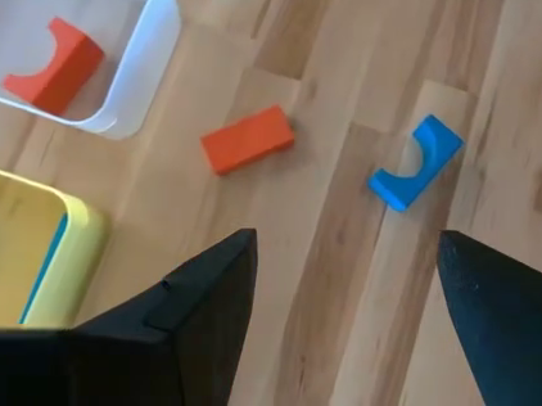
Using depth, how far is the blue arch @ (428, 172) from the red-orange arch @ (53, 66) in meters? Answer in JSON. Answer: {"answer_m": 0.263}
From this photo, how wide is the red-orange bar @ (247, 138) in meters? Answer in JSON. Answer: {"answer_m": 0.031}
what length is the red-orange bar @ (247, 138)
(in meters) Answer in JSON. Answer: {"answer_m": 0.062}
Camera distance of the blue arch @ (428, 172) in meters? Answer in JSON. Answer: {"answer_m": 0.272}
